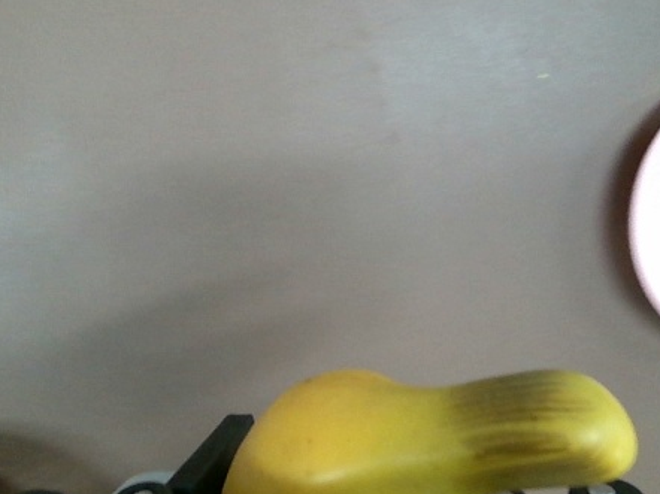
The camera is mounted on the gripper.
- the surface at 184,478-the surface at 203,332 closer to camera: the surface at 184,478
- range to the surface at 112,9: 357 millimeters
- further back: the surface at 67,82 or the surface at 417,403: the surface at 67,82
